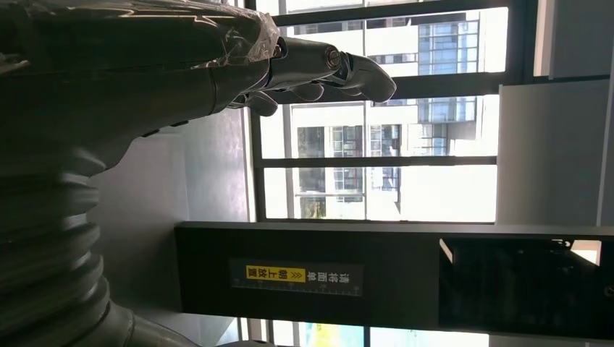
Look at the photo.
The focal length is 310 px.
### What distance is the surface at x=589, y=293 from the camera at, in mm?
~383 mm.

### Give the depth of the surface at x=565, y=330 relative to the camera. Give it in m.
~0.390 m.

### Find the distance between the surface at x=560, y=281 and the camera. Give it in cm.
~39.0 cm.

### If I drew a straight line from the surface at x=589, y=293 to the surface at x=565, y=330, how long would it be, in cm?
~5.6 cm.

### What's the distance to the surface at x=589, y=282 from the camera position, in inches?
~15.1 in.

